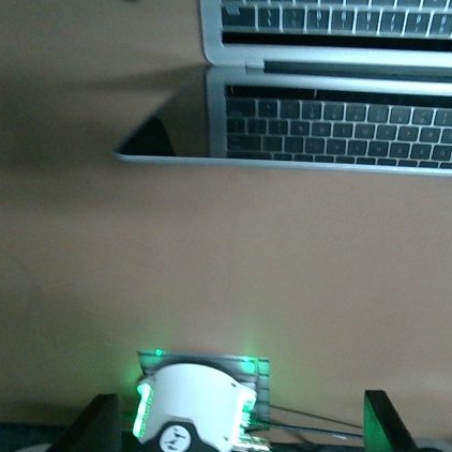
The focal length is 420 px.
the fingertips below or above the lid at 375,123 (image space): below
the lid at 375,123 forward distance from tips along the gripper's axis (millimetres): 154
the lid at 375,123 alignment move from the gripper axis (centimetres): right 8.8, up 13.8
